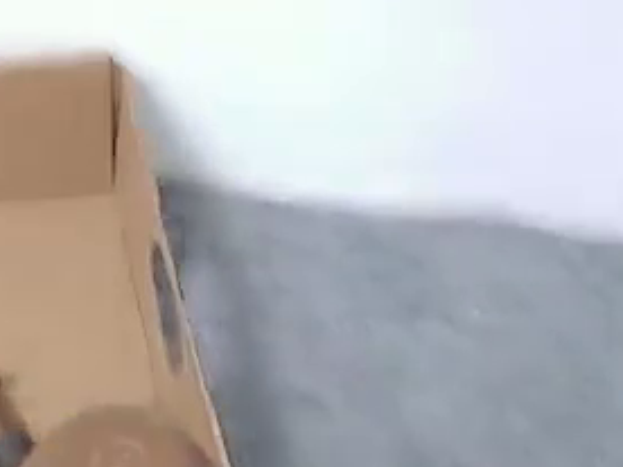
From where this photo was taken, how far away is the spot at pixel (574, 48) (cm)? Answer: 39.8 centimeters
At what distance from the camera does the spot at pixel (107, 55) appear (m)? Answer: 0.392 meters
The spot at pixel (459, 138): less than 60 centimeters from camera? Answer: Yes
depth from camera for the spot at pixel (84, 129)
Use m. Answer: 0.396 meters
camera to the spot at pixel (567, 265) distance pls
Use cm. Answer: 44.7 centimeters
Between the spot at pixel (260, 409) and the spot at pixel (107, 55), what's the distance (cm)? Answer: 14.8 centimeters
